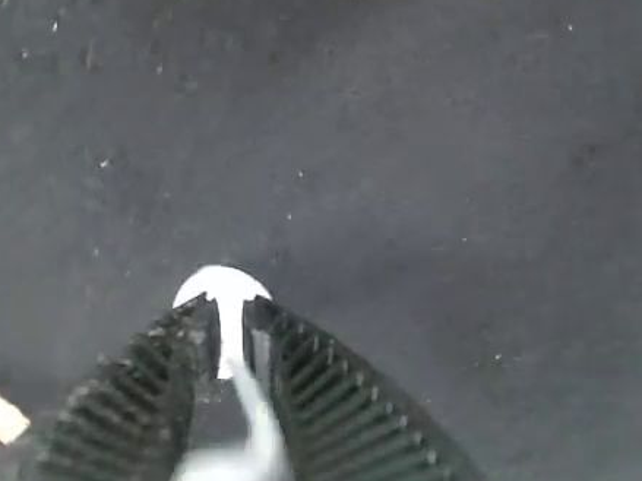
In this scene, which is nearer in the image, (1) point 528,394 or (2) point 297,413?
(2) point 297,413

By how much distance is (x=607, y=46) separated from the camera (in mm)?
182

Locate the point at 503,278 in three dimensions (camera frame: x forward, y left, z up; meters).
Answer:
(0.205, -0.055, -0.011)

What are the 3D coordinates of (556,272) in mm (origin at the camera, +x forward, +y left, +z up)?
(207, -71, -10)

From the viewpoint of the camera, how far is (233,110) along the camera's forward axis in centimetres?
17.1

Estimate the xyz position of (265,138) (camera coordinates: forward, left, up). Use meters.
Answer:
(0.175, 0.015, 0.027)

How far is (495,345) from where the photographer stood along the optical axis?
0.213 meters

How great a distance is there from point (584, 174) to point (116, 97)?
13.2 centimetres

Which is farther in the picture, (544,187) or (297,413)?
(544,187)

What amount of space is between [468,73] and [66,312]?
0.417 feet

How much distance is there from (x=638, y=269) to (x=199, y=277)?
0.440 ft

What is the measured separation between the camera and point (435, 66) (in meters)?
0.176

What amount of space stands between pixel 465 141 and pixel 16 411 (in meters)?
0.151

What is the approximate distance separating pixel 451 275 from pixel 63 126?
117mm

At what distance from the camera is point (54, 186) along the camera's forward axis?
167mm

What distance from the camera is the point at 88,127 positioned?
0.537ft

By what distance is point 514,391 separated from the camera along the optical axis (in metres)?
0.221

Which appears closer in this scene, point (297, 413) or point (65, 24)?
point (297, 413)

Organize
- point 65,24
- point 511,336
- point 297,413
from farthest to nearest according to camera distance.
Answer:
point 511,336 → point 65,24 → point 297,413

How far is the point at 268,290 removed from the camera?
19.2 cm

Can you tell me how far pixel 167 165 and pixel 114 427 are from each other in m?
0.091

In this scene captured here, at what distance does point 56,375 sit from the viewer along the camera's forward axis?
18.8cm

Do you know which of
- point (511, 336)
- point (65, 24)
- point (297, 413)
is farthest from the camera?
point (511, 336)
